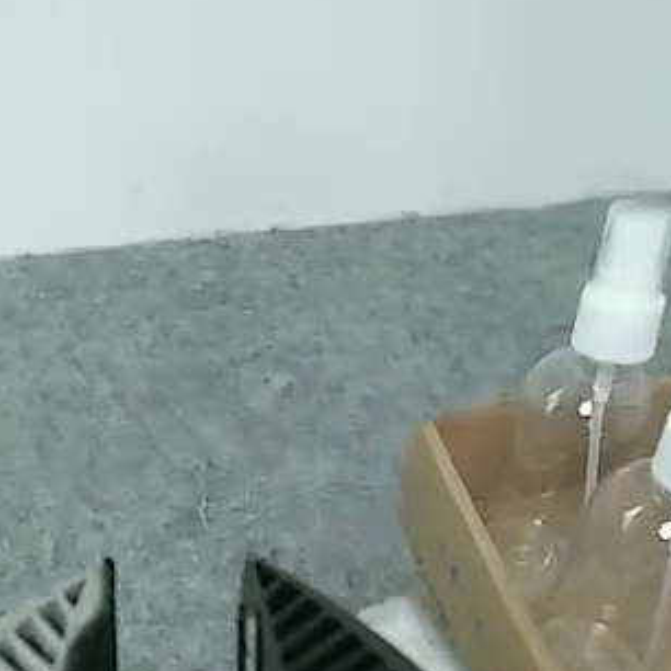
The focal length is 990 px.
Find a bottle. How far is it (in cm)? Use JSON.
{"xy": [584, 397], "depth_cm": 27.7}
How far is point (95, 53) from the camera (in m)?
0.40
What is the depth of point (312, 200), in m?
0.46
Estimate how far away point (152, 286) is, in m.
0.42
